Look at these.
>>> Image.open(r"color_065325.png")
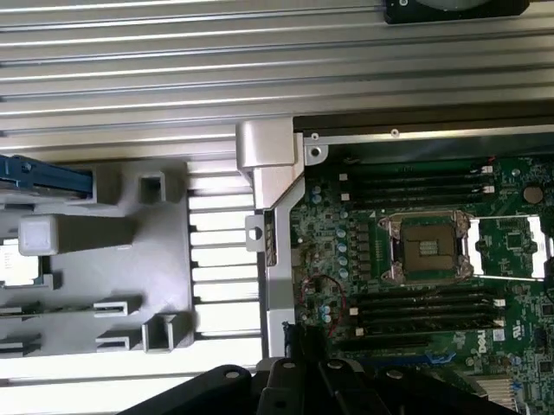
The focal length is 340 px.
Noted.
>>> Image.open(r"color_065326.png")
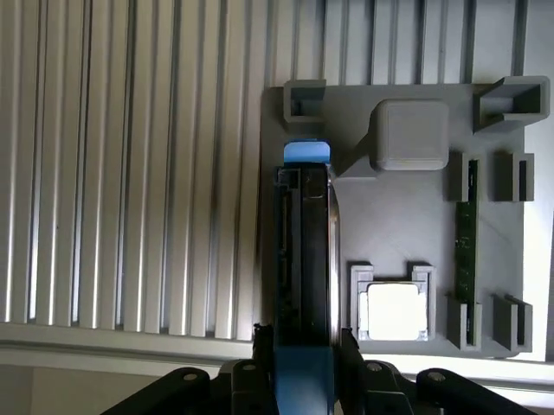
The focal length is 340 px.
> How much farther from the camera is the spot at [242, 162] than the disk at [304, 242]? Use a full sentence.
The range offset of the spot at [242, 162] beyond the disk at [304, 242] is 16.6 centimetres.
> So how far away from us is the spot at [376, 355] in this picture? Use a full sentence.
From the lens, the spot at [376, 355] is about 28.0 centimetres away.
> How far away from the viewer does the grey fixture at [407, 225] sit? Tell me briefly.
The grey fixture at [407, 225] sits 26.9 centimetres from the camera.
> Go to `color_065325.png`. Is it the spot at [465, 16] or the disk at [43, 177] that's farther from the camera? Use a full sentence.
Depth comparison of the spot at [465, 16] and the disk at [43, 177]: the farther is the spot at [465, 16].
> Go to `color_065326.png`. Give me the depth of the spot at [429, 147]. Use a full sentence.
Measured from the camera, the spot at [429, 147] is 13.4 centimetres away.
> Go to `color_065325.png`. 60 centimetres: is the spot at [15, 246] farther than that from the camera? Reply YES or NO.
NO.
